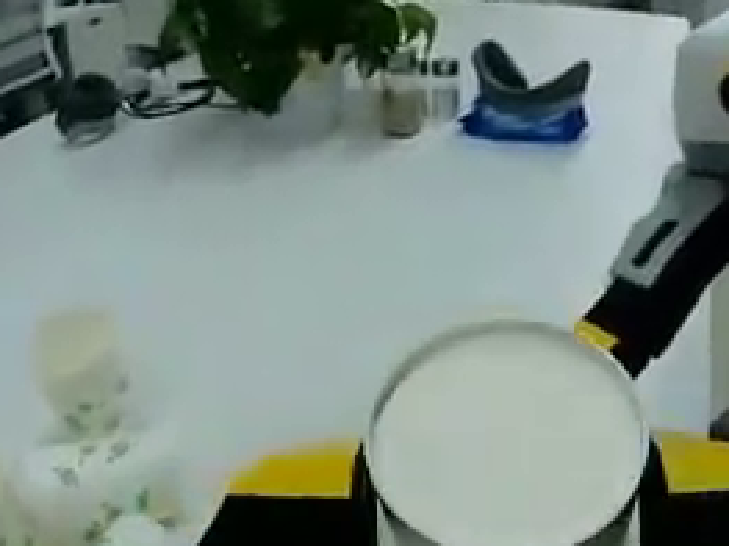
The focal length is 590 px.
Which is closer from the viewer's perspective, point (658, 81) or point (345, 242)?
point (345, 242)

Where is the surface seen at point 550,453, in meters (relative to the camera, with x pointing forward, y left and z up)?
(0.097, -0.031, -0.033)

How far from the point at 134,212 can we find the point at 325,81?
336mm

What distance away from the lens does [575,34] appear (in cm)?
133.1

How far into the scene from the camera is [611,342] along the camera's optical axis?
203 millimetres

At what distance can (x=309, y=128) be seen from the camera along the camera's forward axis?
859 millimetres

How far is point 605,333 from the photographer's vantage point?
0.677ft

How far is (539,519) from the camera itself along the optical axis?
0.292 feet

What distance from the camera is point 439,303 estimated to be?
505 mm

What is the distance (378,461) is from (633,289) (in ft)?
0.49

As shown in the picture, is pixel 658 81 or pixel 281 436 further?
pixel 658 81

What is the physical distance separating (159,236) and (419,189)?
0.31 metres

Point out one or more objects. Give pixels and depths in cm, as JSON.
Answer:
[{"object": "white round table", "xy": [292, 250], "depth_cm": 60.1}, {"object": "potted plant", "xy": [292, 6], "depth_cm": 70.6}, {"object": "white paper cup", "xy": [508, 472], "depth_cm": 9.6}]

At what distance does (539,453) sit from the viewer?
9.7cm

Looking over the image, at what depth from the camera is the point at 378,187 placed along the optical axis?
27.64 inches

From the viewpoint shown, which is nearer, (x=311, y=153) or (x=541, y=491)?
(x=541, y=491)

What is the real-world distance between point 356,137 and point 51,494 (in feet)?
2.18

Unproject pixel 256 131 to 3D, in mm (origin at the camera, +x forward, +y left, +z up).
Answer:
(895, 175, 214)
